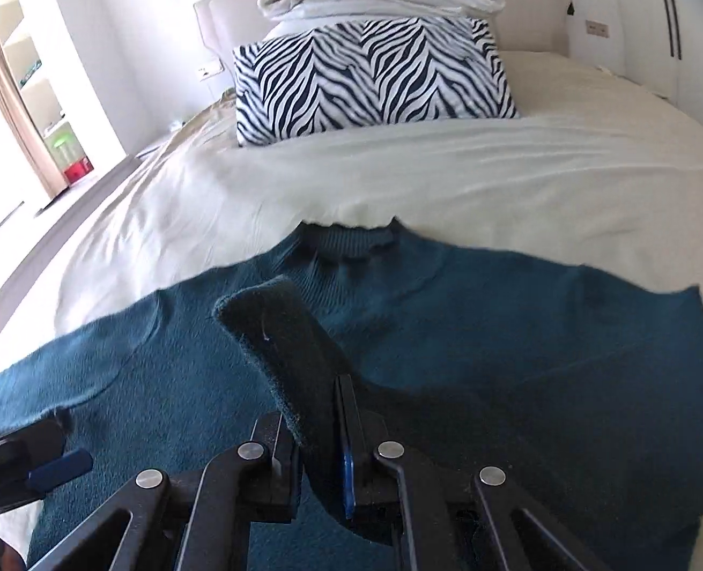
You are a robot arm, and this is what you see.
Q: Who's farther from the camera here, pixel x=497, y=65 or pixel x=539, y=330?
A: Pixel x=497, y=65
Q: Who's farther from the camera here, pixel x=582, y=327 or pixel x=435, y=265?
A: Pixel x=435, y=265
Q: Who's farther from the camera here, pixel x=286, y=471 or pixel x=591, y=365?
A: Pixel x=591, y=365
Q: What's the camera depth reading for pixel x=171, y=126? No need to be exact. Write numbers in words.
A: Sixty-five inches
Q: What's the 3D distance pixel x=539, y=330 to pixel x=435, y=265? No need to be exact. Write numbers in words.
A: Four inches
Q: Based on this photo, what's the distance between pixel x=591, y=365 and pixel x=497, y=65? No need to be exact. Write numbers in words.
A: Twenty inches
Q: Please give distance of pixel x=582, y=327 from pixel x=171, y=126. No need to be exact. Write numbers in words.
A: Eighty-six inches
